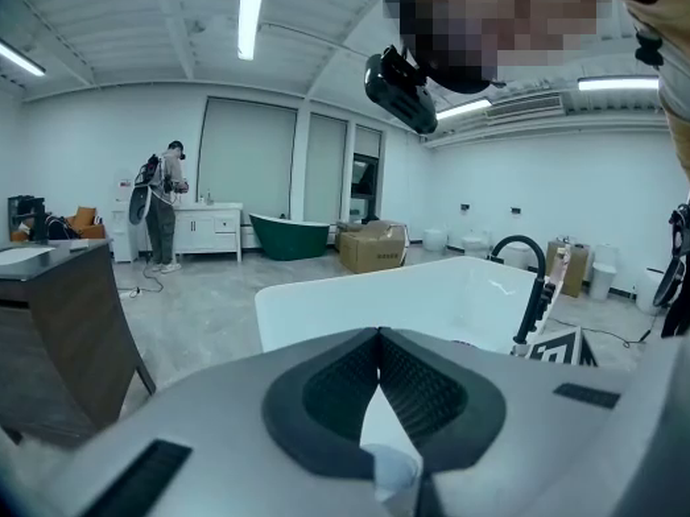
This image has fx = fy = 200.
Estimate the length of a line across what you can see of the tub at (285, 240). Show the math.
Actual span ≈ 106.0 cm
Edge pixels: (256, 235), (325, 245)
Span in the image = √((325 − 256)² + (245 − 235)²) = 70 px
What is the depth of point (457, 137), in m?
3.78
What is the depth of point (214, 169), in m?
2.57
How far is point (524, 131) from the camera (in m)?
2.94
